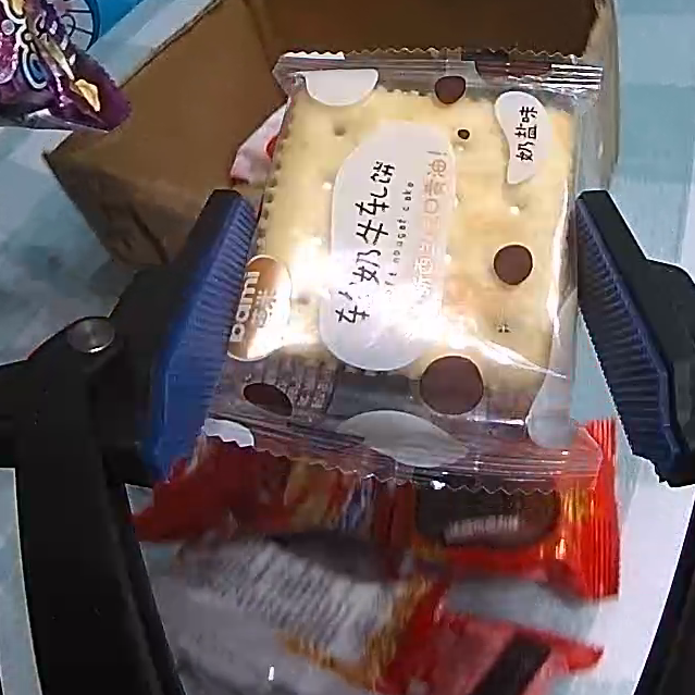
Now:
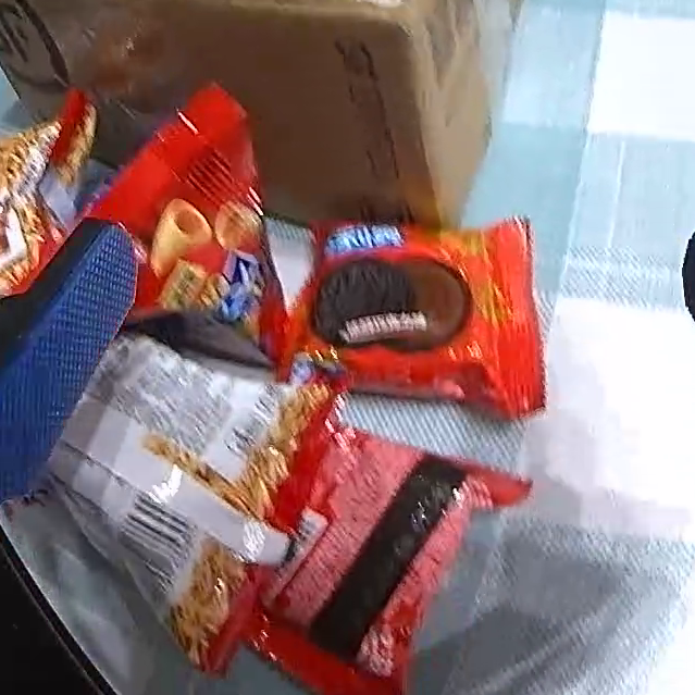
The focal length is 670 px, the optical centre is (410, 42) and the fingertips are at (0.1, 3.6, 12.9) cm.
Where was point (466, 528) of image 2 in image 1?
[547, 691]
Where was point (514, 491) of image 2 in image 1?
[588, 657]
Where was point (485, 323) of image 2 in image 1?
[570, 522]
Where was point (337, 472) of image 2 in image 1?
[440, 649]
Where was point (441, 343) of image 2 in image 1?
[530, 543]
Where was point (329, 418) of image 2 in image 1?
[433, 609]
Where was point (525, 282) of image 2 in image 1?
[608, 480]
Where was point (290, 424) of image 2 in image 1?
[401, 613]
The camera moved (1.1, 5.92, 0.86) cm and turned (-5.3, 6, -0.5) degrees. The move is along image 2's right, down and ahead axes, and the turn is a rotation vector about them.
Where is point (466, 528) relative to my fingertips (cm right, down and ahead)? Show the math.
Same point in image 1: (547, 691)
Lens distortion: too large to triangulate
Depth ≈ 15.6 cm
Right of the camera ≈ 1.6 cm
Down from the camera ≈ 14.1 cm
Offset = (right, down, depth) - fingertips = (1.6, 14.1, 15.6) - (0.1, 3.6, 12.9) = (1.5, 10.5, 2.7) cm
Would closing now pinch that exact spot? no
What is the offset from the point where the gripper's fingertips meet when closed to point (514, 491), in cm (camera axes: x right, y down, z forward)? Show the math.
Same point in image 1: (588, 657)
Lens distortion: too large to triangulate
Depth ≈ 15.5 cm
Right of the camera ≈ 2.9 cm
Down from the camera ≈ 12.5 cm
Offset = (right, down, depth) - fingertips = (2.9, 12.5, 15.5) - (0.1, 3.6, 12.9) = (2.8, 8.9, 2.6) cm
Would closing now pinch that exact spot? no
